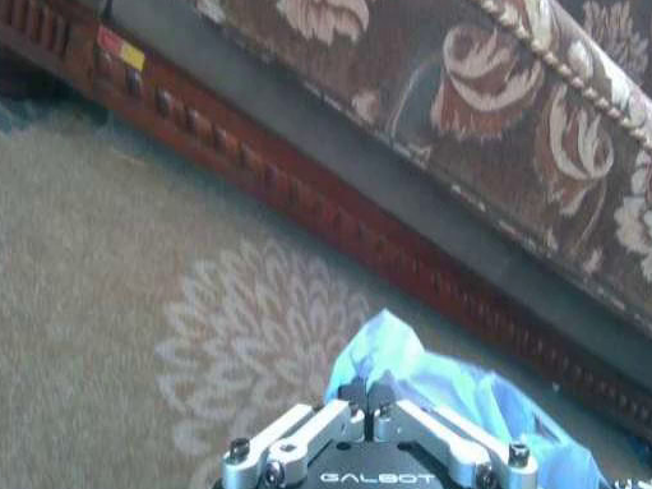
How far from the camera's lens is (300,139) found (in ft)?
2.012

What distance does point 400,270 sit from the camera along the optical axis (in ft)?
2.284

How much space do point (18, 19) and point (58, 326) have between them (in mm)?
289

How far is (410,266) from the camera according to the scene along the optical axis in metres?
0.694

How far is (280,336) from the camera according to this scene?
624 millimetres

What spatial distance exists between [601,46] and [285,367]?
1.045m

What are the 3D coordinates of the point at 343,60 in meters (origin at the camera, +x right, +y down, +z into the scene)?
(0.021, -0.156, 0.473)

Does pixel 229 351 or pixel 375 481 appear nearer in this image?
pixel 375 481

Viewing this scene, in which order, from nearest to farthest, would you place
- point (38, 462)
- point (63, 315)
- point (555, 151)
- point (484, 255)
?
point (38, 462) → point (63, 315) → point (555, 151) → point (484, 255)

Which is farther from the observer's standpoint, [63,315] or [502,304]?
[502,304]

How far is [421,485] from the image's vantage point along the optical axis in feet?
0.380

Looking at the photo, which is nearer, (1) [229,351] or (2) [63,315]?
(2) [63,315]

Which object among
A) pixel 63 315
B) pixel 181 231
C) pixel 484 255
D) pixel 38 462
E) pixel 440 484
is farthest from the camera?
pixel 484 255

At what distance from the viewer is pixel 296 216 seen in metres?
0.650

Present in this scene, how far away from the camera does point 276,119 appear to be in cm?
60.0

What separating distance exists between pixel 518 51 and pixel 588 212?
0.701ft

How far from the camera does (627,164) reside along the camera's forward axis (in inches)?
21.81

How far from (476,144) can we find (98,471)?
0.497 meters

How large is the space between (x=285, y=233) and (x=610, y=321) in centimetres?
64.3

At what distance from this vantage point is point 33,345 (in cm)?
43.1

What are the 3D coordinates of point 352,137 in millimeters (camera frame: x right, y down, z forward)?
(41, -117, 609)

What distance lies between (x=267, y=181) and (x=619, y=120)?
0.490 m

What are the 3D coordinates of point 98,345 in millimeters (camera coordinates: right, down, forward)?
(-251, 84, 467)
